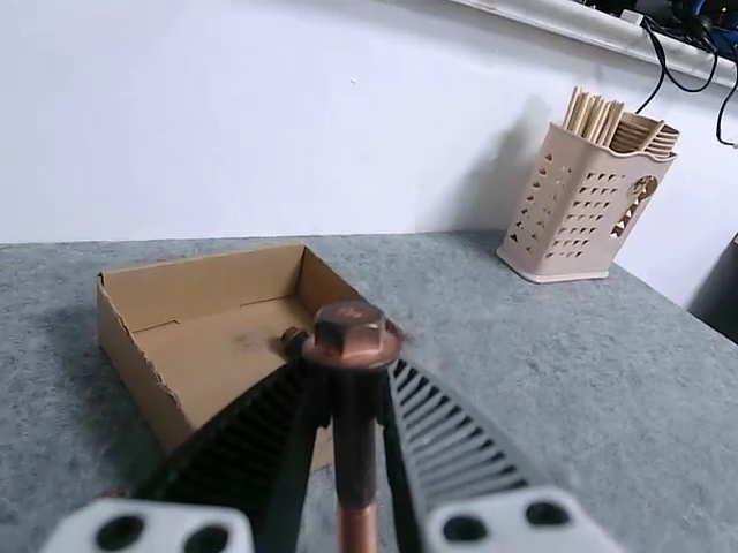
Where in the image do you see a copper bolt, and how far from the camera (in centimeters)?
(349,336), 10.6 centimeters

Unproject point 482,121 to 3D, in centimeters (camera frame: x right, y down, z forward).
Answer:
(12.1, -16.4, 55.3)

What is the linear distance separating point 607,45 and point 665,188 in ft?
1.053

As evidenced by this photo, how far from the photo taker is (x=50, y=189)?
386 mm

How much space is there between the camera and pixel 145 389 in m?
0.277

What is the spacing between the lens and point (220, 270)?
36.2cm

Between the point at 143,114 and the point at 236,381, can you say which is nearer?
the point at 236,381

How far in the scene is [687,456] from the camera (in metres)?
0.381

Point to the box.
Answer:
(140,334)

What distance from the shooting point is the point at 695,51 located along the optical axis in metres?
0.591

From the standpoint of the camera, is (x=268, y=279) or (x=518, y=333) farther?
(x=518, y=333)

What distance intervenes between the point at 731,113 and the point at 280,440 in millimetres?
885

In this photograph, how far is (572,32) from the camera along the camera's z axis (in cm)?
50.7

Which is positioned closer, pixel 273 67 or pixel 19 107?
pixel 19 107

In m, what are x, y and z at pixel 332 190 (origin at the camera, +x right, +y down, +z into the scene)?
(-0.036, -0.084, 0.511)

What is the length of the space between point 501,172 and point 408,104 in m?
0.170

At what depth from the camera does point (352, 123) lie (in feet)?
1.574

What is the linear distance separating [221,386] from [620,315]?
16.80 inches

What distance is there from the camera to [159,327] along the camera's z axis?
1.155 ft
